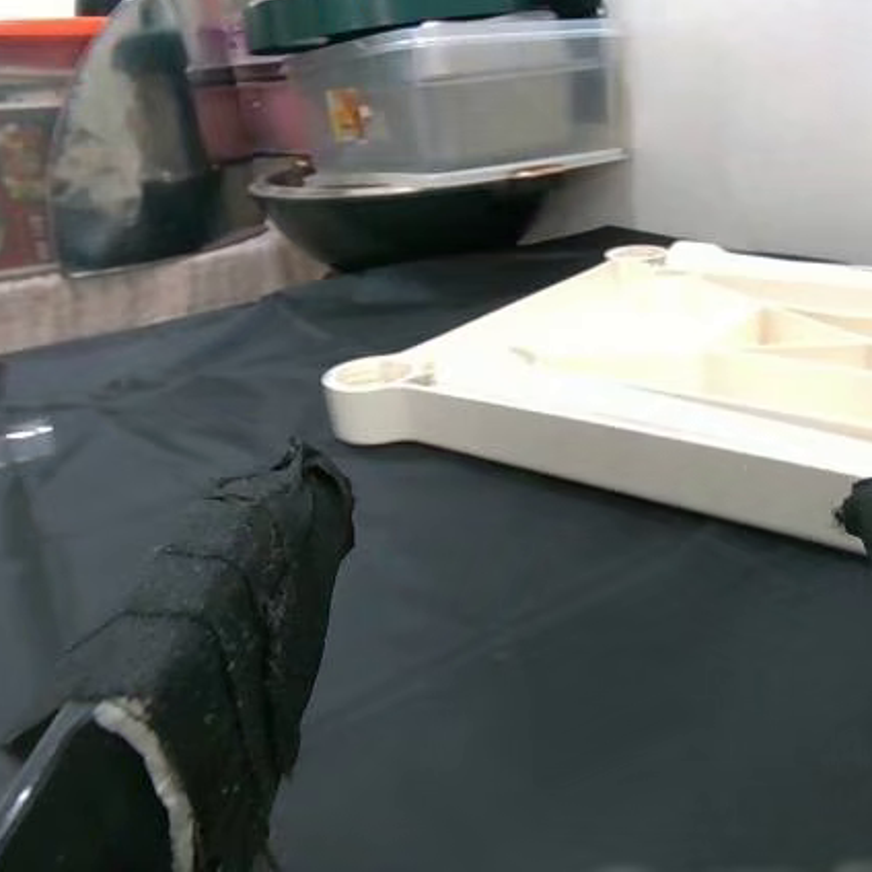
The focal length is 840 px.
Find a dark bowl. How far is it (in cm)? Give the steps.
Pixel: (350, 229)
Opposite edges: (267, 217), (528, 224)
Apparent size = √((528 − 267)² + (224 − 217)²) = 261 px
True size ≈ 28.2 cm
Depth = focal length × true size / apparent size = 840 × 28.2 / 261 = 90.8 cm
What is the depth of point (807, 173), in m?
0.80
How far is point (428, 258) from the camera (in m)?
0.87
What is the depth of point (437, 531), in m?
0.39
